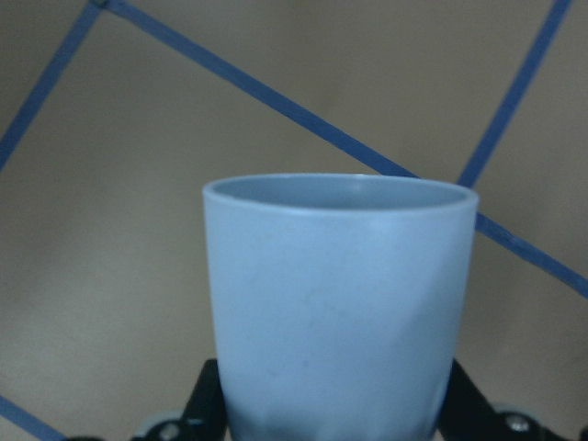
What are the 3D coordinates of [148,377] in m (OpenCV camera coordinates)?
(-0.087, 0.092, 0.252)

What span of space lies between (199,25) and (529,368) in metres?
0.285

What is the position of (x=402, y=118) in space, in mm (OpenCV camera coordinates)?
(65, -62, 256)

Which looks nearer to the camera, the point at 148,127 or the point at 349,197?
the point at 349,197

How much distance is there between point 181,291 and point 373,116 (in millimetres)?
155

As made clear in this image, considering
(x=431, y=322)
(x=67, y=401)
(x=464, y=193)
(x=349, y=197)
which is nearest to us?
(x=431, y=322)

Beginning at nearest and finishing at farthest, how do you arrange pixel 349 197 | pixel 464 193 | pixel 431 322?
pixel 431 322 → pixel 349 197 → pixel 464 193

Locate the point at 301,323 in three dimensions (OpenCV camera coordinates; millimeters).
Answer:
(2, 28, 119)

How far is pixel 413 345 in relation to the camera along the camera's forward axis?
127 millimetres

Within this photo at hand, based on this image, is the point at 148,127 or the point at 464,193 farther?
the point at 148,127

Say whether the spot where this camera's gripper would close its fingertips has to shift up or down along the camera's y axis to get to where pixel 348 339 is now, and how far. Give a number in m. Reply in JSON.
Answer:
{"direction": "up", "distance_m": 0.025}

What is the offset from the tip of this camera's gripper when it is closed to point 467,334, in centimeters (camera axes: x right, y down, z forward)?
(9.0, 0.9, 9.3)

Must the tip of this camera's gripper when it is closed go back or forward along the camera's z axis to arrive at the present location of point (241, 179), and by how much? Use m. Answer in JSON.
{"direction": "forward", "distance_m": 0.022}

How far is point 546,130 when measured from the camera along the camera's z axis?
25.7 centimetres

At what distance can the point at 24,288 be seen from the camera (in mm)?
252

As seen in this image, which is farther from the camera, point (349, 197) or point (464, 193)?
point (464, 193)

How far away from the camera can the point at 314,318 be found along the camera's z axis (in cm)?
11.8

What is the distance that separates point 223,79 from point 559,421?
0.940 feet

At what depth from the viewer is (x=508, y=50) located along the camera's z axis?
0.258 metres

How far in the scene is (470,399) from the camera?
0.120 meters

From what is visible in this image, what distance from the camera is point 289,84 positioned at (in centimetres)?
25.6

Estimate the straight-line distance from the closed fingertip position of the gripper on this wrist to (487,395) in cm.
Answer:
14.6

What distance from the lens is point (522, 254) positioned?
256 mm

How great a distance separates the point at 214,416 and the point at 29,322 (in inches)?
7.21

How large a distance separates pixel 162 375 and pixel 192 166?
0.409 ft

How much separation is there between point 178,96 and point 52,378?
18.3 centimetres

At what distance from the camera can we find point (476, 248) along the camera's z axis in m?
0.255
